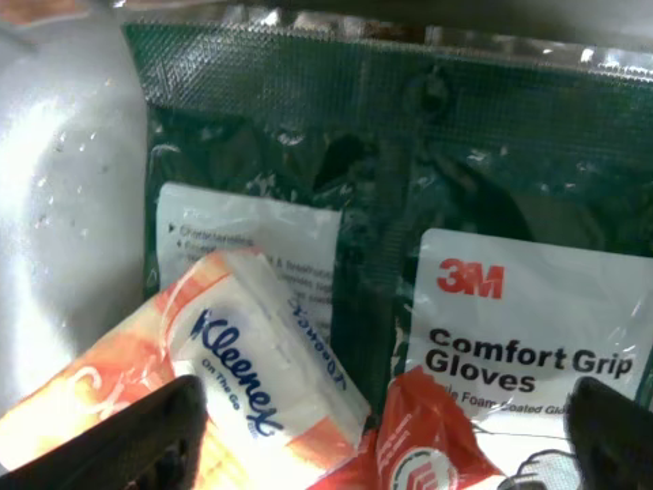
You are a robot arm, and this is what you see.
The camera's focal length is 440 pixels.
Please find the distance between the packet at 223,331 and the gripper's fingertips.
I'd put it at 0.037 metres.
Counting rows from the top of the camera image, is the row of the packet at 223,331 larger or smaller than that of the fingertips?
The row number is smaller for the packet at 223,331.
